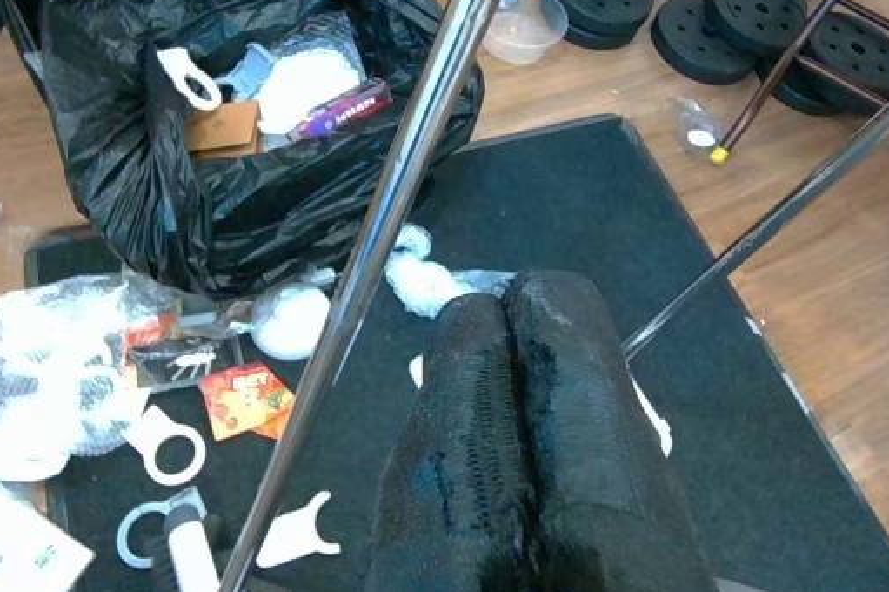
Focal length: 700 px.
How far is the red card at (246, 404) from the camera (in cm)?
74.2
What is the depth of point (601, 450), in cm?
6.8
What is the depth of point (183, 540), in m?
0.61
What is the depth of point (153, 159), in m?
0.67
